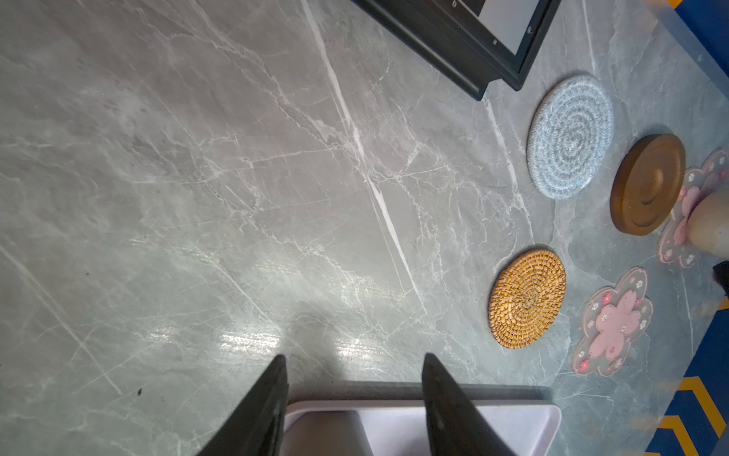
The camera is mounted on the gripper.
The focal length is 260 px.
Question: Is the flower coaster at 619,311 to the gripper's left or to its right?
Answer: right

Question: In the approach direction, what's the distance between the fingertips and the flower coaster at 619,311?
Answer: roughly 19.4 centimetres

